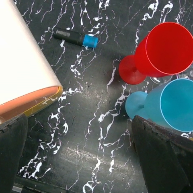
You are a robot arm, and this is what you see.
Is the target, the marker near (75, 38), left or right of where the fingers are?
left
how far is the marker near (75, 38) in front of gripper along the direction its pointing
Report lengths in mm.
290
